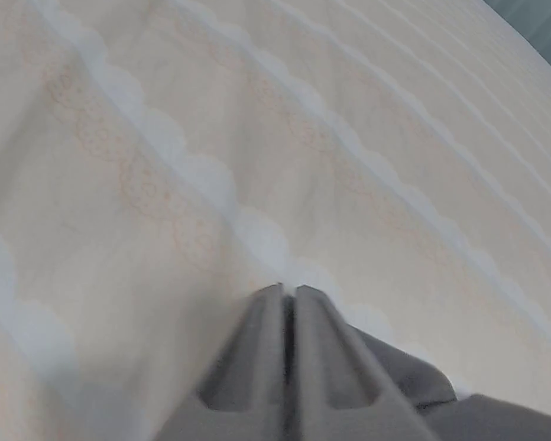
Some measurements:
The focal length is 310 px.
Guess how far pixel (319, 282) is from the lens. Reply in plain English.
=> The camera is 0.122 m from pixel (319, 282).
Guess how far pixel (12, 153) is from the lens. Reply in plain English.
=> The camera is 0.091 m from pixel (12, 153).
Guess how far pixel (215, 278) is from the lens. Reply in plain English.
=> The camera is 0.108 m from pixel (215, 278).
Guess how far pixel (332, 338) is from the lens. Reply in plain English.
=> The camera is 0.079 m from pixel (332, 338).
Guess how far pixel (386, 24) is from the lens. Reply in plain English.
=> The camera is 0.254 m from pixel (386, 24).
